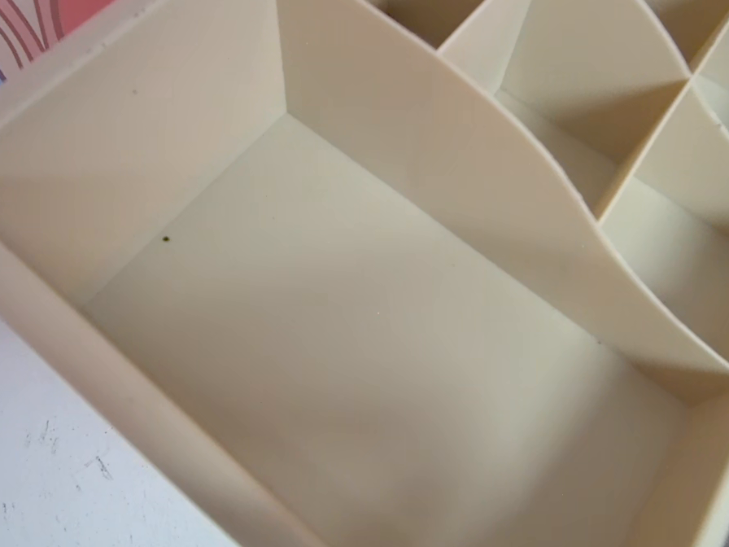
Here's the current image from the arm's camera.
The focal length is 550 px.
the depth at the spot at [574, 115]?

17.1 centimetres

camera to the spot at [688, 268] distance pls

15.9 centimetres

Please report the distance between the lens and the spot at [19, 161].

10.5 centimetres

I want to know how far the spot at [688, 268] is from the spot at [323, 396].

11.0 centimetres

